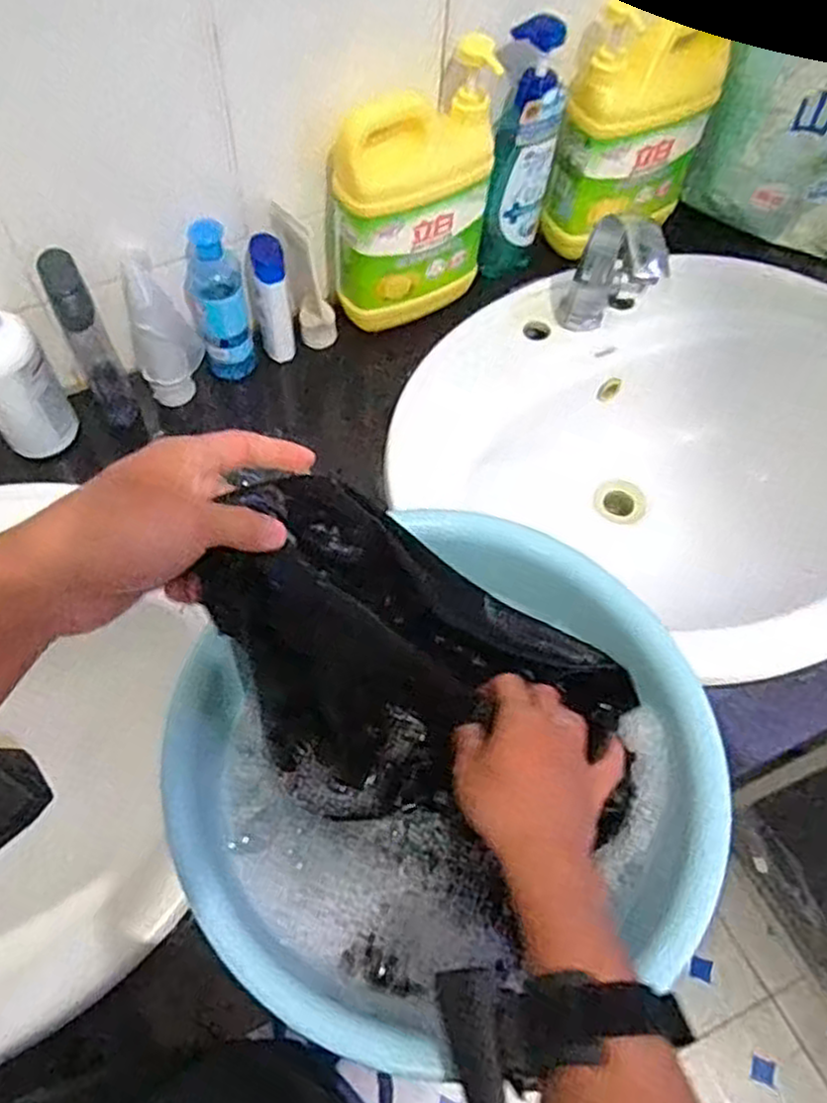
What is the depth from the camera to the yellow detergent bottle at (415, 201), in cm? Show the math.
Edges: (467, 35), (437, 311)
Actual span across the view ~ 25.9 cm
Apparent span = sqrt((467 - 437)**2 + (311 - 35)**2) = 278 px
Focal length ~ 760 px
Distance from the camera = focal length * actual span / apparent span = 760 * 25.9 / 278 = 70.8 cm
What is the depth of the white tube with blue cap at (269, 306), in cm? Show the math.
Edges: (262, 232), (281, 364)
Actual span across the view ~ 12.9 cm
Apparent span = sqrt((281 - 262)**2 + (364 - 232)**2) = 133 px
Distance from the camera = focal length * actual span / apparent span = 760 * 12.9 / 133 = 73.7 cm
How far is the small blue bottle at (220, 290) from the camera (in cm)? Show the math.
Edges: (197, 218), (238, 381)
Actual span across the view ~ 15.8 cm
Apparent span = sqrt((238 - 197)**2 + (381 - 218)**2) = 168 px
Distance from the camera = focal length * actual span / apparent span = 760 * 15.8 / 168 = 71.5 cm
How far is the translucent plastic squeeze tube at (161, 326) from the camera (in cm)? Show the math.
Edges: (119, 256), (195, 395)
Actual span across the view ~ 14.8 cm
Apparent span = sqrt((195 - 119)**2 + (395 - 256)**2) = 158 px
Distance from the camera = focal length * actual span / apparent span = 760 * 14.8 / 158 = 71.2 cm
